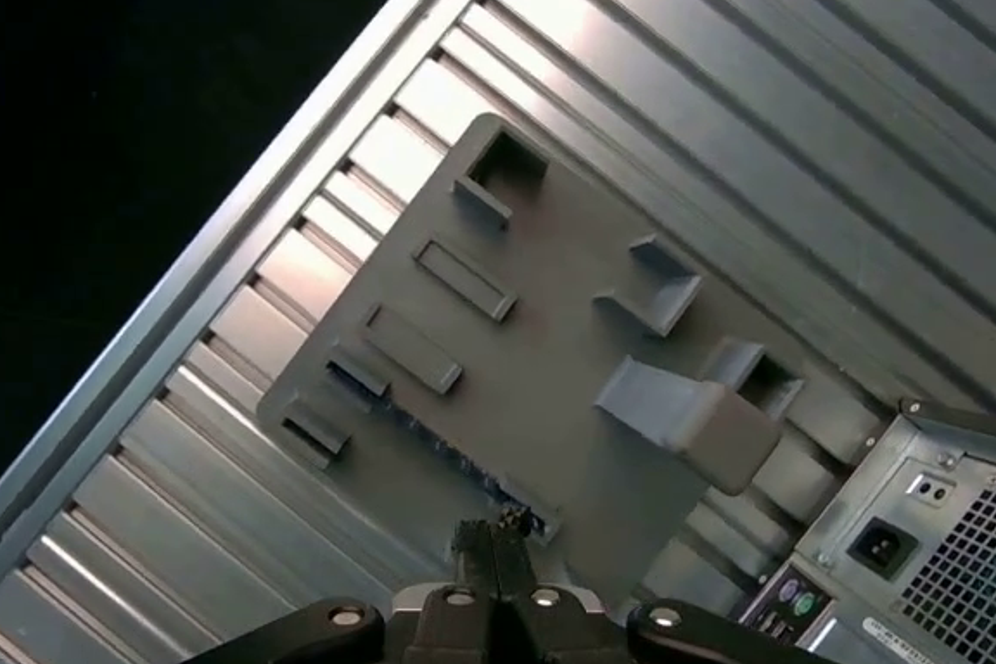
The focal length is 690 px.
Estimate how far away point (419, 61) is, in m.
0.376
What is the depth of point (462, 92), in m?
0.375
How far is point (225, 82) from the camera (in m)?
1.173
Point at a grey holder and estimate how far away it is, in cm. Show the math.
Pixel: (695, 419)
Opposite edges: (667, 450), (713, 383)
Size in pixels = √((713 - 667)² + (450 - 383)²) = 81 px
Physical size ≈ 2.7 cm
Depth = focal length · physical size / size in pixels = 690 · 2.7 / 81 = 23.0 cm
